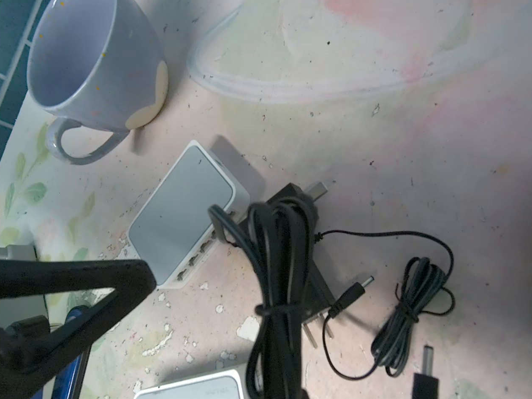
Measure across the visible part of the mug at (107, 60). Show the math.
Physical size ≈ 12.3 cm
Endpoints: (28, 86), (159, 44)
Size in the image = √((159 − 28)² + (86 − 44)²) = 138 px
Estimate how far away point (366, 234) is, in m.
0.19
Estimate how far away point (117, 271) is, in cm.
11.5
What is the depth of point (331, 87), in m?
0.22
